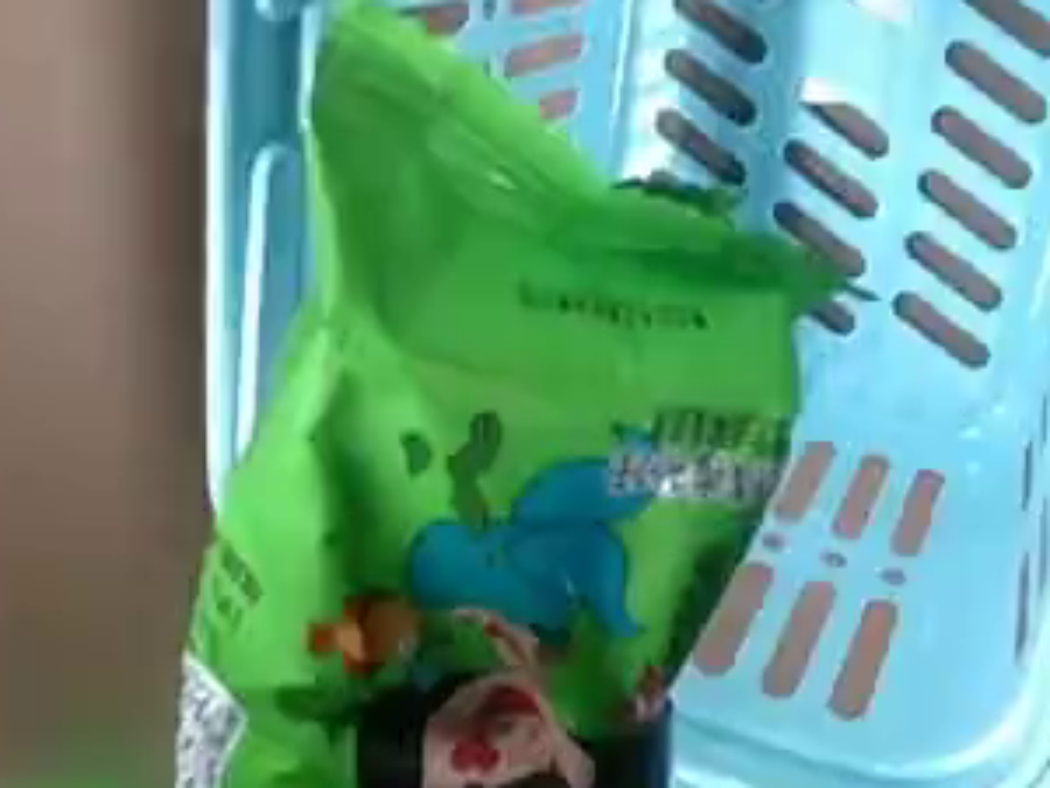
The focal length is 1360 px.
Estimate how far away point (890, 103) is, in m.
0.446
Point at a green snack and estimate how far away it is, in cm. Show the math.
Pixel: (505, 481)
Edges: (257, 425), (745, 535)
Apparent size = sqrt((745 - 257)**2 + (535 - 425)**2) = 500 px
True size ~ 4.8 cm
Distance = focal length * true size / apparent size = 1360 * 4.8 / 500 = 13.1 cm
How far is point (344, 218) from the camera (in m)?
0.126
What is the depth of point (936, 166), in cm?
44.8
